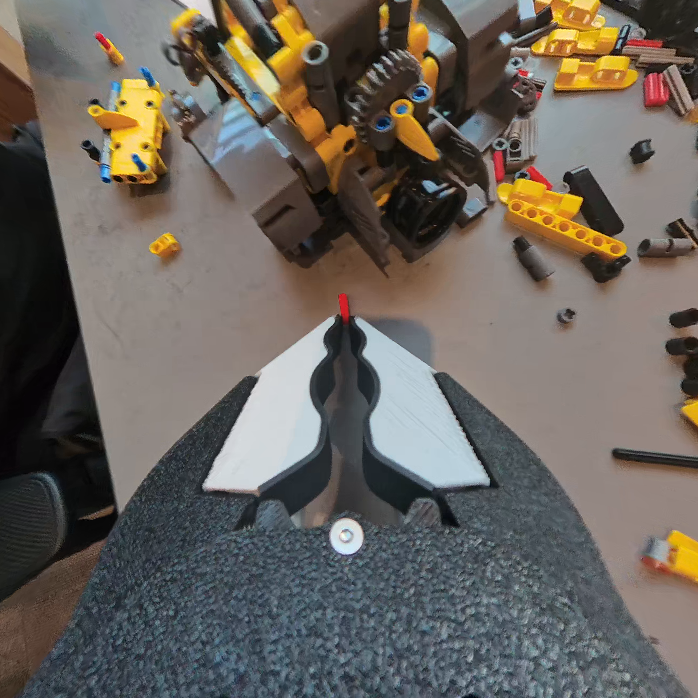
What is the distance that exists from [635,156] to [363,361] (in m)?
0.175

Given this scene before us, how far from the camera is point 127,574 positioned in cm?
5.0

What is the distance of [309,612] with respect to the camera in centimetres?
4.3

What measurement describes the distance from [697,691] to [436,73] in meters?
0.259

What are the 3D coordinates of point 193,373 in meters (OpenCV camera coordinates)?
(-0.089, 0.014, 0.168)

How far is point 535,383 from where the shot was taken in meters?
0.140

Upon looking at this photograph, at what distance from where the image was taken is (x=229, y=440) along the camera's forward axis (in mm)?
74

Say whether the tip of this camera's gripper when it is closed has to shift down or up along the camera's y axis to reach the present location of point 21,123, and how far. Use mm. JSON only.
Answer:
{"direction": "up", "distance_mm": 562}

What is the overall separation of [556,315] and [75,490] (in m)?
0.440

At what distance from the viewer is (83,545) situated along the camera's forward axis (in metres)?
0.277

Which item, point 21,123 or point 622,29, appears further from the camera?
point 21,123

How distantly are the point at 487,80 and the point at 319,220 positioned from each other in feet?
0.310

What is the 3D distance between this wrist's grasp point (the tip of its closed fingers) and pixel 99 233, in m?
0.182

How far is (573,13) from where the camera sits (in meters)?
0.160

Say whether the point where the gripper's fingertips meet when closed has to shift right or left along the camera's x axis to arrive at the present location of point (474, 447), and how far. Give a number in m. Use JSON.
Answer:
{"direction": "right", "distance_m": 0.032}

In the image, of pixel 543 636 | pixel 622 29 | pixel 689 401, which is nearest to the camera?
pixel 543 636

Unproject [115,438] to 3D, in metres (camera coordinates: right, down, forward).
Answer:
(-0.135, 0.052, 0.169)

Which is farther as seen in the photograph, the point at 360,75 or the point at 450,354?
the point at 450,354

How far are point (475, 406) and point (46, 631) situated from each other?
4.744 feet

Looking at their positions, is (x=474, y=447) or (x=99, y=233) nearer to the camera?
(x=474, y=447)

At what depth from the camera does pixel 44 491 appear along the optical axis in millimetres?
224

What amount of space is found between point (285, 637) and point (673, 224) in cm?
21.1

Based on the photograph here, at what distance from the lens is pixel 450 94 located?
0.436 feet

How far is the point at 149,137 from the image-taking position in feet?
0.583

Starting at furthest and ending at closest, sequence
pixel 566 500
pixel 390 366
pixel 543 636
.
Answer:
pixel 390 366, pixel 566 500, pixel 543 636

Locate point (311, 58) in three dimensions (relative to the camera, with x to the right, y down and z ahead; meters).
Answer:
(-0.012, -0.094, 0.095)

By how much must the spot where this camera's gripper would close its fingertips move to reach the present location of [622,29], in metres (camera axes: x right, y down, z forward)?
(0.144, -0.153, 0.001)
